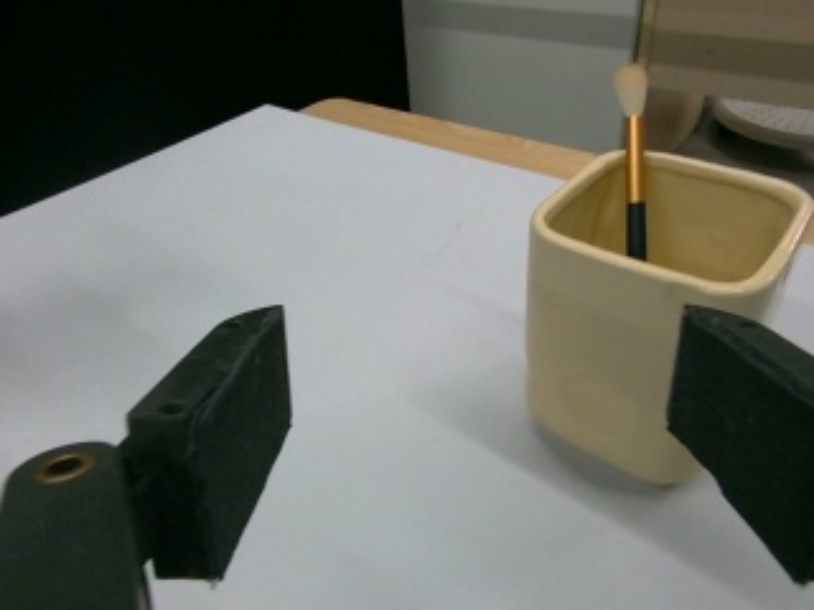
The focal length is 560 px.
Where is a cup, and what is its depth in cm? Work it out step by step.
Location: (726, 214)
Edges: (570, 441), (698, 161)
Apparent size = √((698 - 570)² + (441 - 161)²) = 308 px
Actual size ≈ 12.6 cm
Depth = focal length · actual size / apparent size = 560 · 12.6 / 308 = 22.9 cm
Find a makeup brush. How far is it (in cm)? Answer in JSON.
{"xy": [637, 148], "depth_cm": 22.9}
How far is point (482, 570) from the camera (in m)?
0.209
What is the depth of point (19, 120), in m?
1.139
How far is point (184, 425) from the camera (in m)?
0.062
